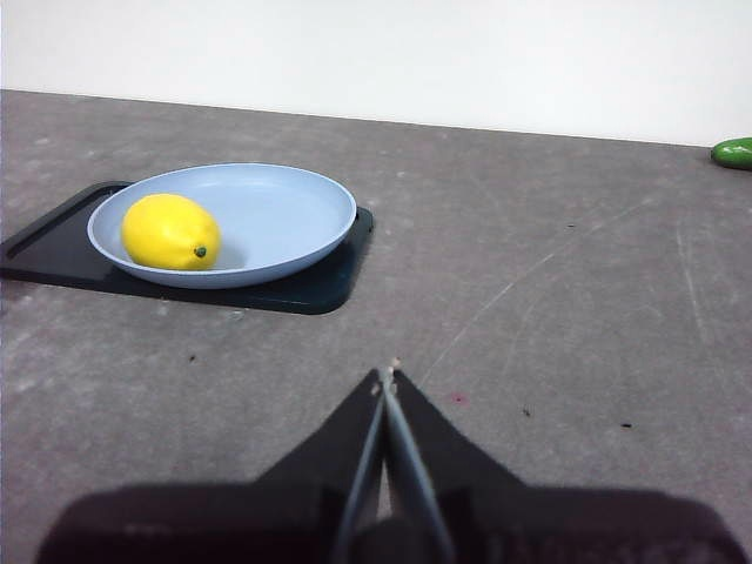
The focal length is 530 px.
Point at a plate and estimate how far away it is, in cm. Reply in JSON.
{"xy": [283, 216], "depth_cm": 45.5}
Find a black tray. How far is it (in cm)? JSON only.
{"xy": [53, 252], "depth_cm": 40.2}
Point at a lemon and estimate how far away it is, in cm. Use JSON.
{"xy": [168, 232], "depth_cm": 34.0}
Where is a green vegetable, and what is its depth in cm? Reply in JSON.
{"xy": [732, 153], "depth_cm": 62.4}
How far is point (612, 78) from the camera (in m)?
0.682
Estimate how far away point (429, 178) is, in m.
0.573
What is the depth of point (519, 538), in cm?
5.3
